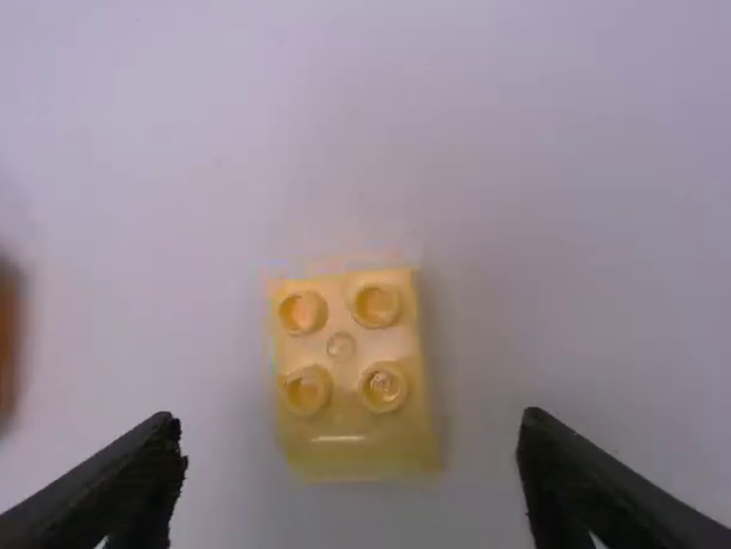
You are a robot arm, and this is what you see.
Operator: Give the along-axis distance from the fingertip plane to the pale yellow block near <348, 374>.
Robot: 0.3in.
